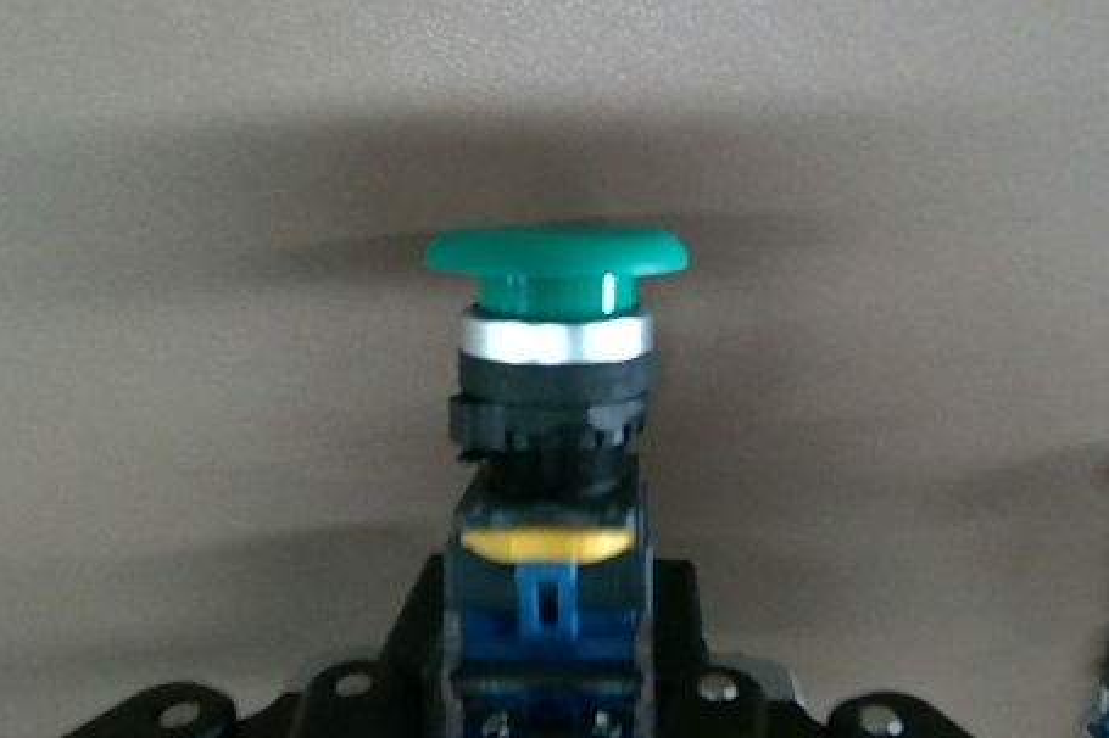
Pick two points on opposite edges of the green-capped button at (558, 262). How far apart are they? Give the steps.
True size ≈ 1.2 cm
Edges: (558, 227), (558, 320)
Size in the image = 320 − 227 = 93 px
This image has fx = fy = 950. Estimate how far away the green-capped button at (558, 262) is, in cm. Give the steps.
Depth = focal length × true size ÷ size in the image = 950 × 1.2 ÷ 93 = 12.3 cm
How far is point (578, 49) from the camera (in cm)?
15.1
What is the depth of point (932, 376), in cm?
16.4
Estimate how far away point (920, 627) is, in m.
0.174
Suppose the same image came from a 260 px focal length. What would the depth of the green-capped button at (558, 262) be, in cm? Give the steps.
Depth = focal length × true size ÷ size in the image = 260 × 1.2 ÷ 93 = 3.4 cm
